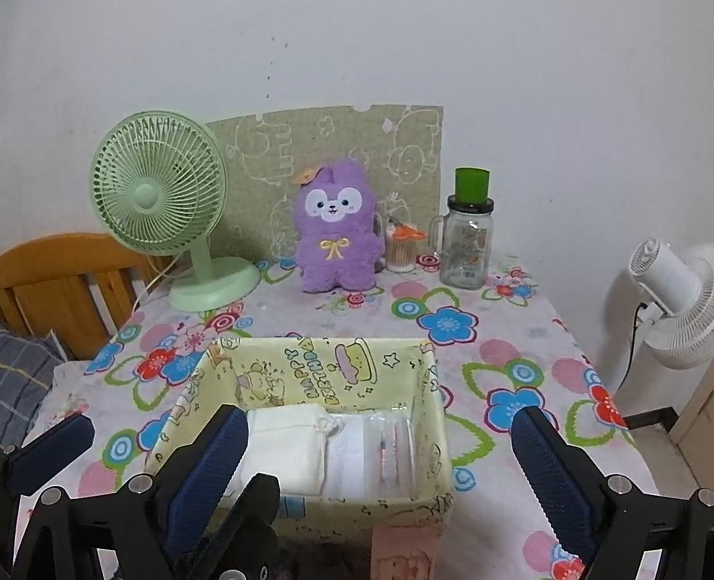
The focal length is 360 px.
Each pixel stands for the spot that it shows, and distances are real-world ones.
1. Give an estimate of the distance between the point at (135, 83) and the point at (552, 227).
I'd say 89.9 cm.
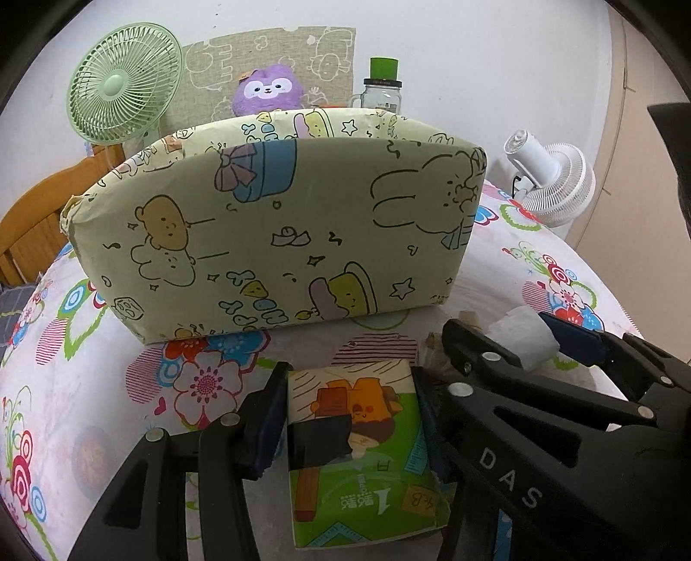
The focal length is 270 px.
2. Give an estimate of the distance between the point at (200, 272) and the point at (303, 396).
I'd say 6.7 cm.
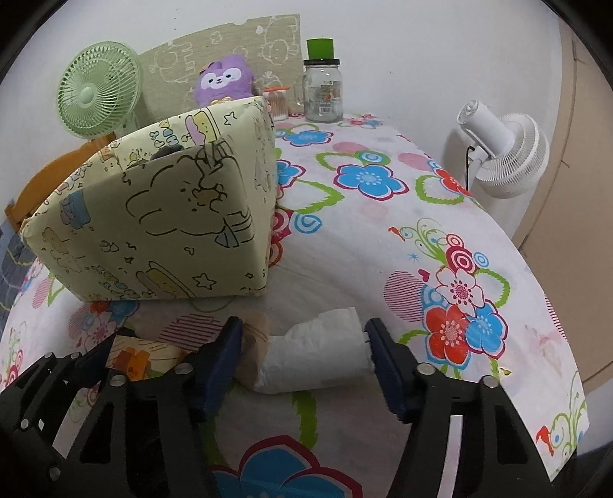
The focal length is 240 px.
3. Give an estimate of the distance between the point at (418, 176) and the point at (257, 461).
I'd say 30.7 cm.
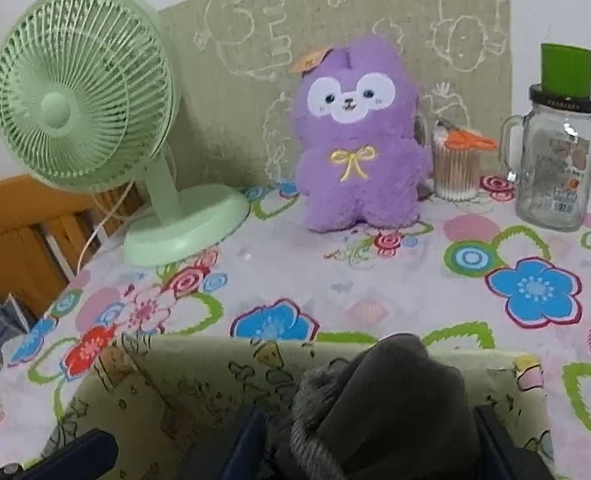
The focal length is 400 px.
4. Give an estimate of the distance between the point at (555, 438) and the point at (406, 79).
I'd say 37.2 cm.
